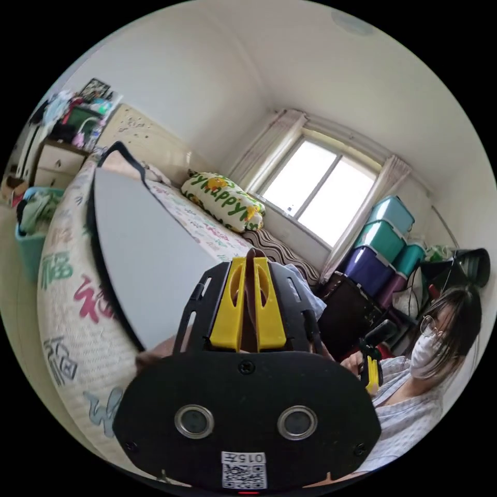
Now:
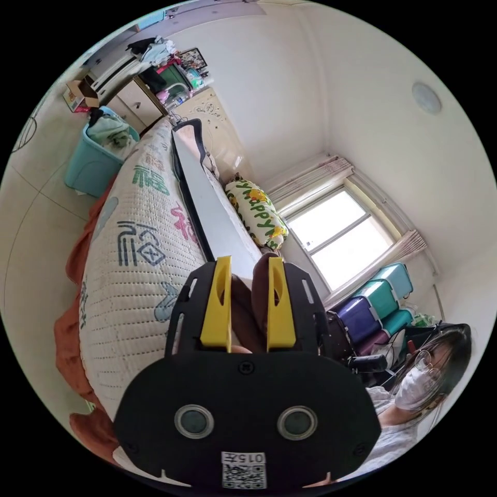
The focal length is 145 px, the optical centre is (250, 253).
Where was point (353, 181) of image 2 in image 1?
[312, 128]
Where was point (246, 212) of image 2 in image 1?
[212, 205]
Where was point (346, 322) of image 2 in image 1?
[356, 277]
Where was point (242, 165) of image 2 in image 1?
[192, 158]
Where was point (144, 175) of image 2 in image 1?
[48, 269]
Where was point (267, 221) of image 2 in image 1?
[236, 206]
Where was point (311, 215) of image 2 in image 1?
[282, 178]
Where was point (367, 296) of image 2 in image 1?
[369, 244]
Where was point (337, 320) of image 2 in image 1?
[346, 281]
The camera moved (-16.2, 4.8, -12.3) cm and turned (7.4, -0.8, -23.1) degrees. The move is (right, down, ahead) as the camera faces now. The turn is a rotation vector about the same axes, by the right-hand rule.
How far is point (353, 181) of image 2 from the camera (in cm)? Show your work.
In image 1: (312, 128)
Lens distortion: too large to triangulate
Depth by eye ≈ 219.2 cm
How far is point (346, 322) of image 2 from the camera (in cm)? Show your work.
In image 1: (356, 277)
Lens distortion: too large to triangulate
Depth by eye ≈ 118.1 cm
